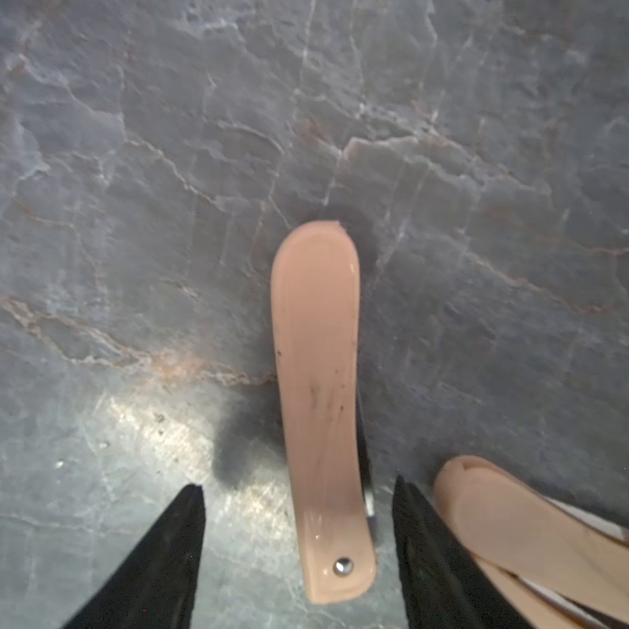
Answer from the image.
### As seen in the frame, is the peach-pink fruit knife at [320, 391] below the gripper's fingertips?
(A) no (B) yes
A

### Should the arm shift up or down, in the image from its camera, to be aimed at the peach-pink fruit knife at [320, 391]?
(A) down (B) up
B

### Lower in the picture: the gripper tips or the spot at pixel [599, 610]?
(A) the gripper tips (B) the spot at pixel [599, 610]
B

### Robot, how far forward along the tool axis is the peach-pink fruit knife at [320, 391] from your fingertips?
0.8 cm

